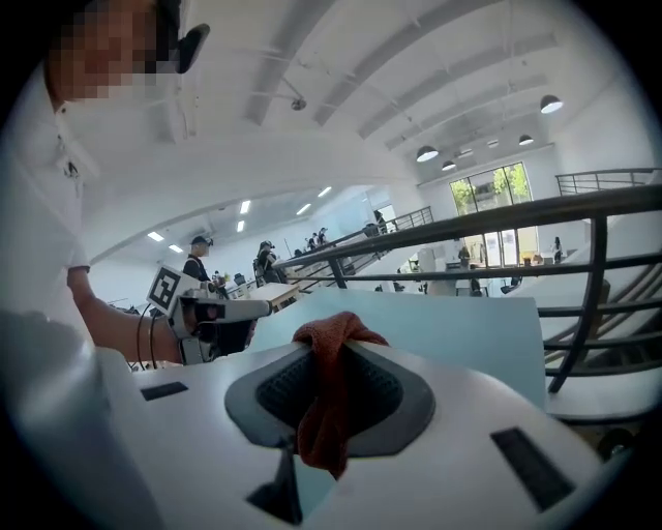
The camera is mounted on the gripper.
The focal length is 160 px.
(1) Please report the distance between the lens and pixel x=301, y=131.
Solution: 107.5 in
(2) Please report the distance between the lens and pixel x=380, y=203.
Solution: 217.3 in
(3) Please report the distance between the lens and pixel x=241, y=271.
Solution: 226.0 in
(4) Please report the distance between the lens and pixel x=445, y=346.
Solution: 13.0 in
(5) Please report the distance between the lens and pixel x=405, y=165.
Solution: 208.6 in
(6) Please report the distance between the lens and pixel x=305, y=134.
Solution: 109.9 in
